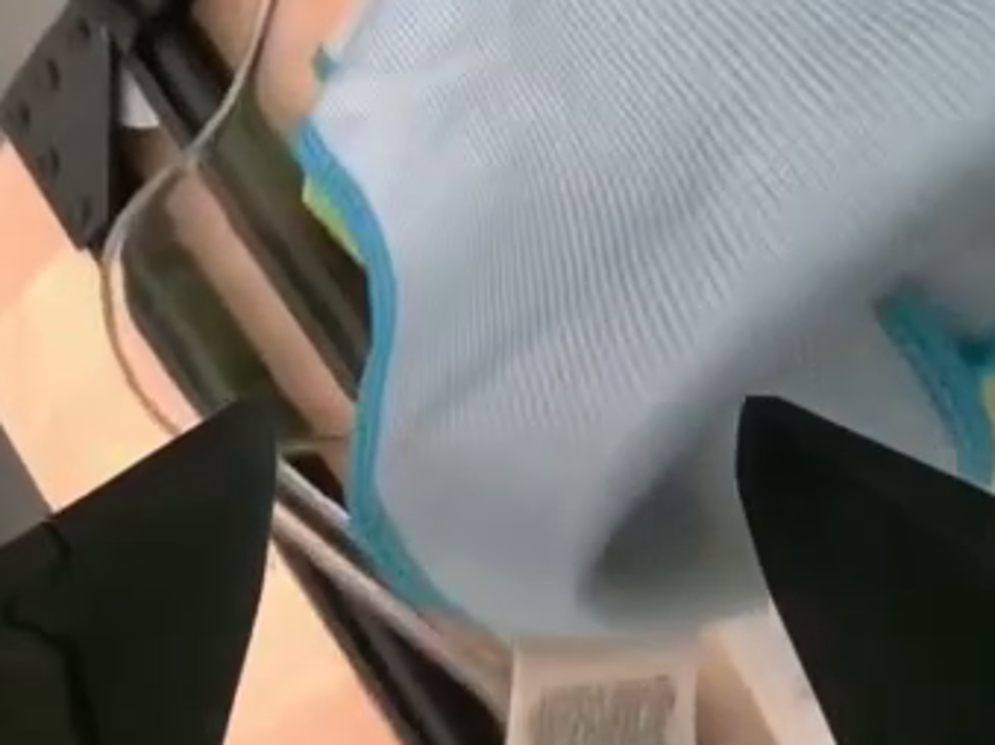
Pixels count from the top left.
Operator: wrist view, how much up or down to line the jaws with the folded blue towel at (711, 127), in meters?
Robot: 0.029 metres up.
Operator: Left or right of the gripper: the folded blue towel at (711, 127)?
Robot: Right.
Operator: How far in front of the end effector tip, along its axis, is the folded blue towel at (711, 127), in meters?
Robot: 0.043 metres.
